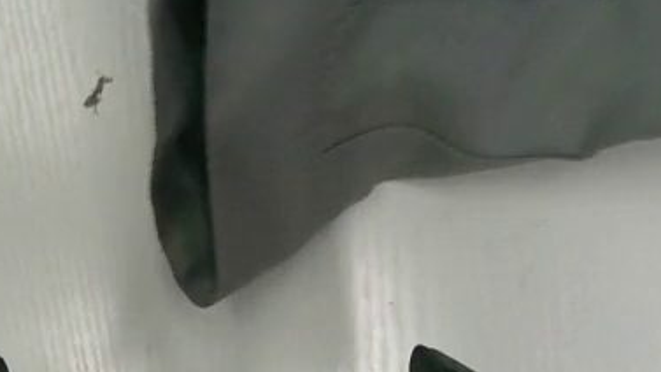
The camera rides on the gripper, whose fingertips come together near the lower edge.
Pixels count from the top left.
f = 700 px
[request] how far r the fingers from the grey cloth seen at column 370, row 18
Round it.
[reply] 12 centimetres.
